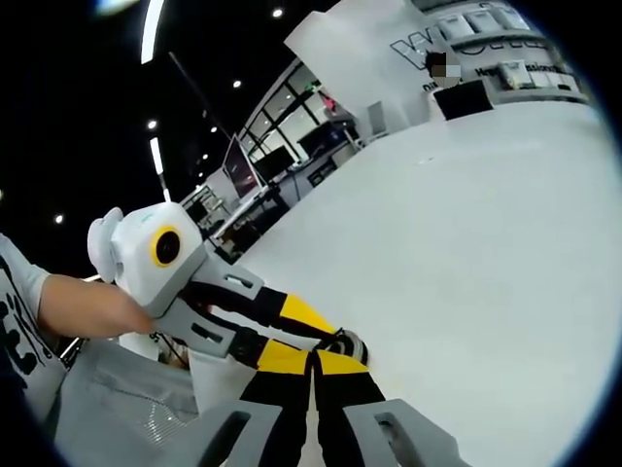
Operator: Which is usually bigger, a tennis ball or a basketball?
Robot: A basketball is usually bigger than a tennis ball.
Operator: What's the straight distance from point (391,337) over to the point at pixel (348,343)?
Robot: 3.5 centimetres
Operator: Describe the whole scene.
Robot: A wide-angle, tilted view shows a large white table in a room with a dark ceiling and bright lights. At the left, a person's arm reaches to a white hand-held gripper whose black and yellow fingers meet another gripper's at a small object. Behind the table are desks with monitors, and another person sits near a dark screen at the far end.
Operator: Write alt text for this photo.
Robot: Two grippers with black and yellow fingers meet at a small round object by the edge of a white table.
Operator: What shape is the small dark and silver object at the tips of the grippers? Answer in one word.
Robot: Round
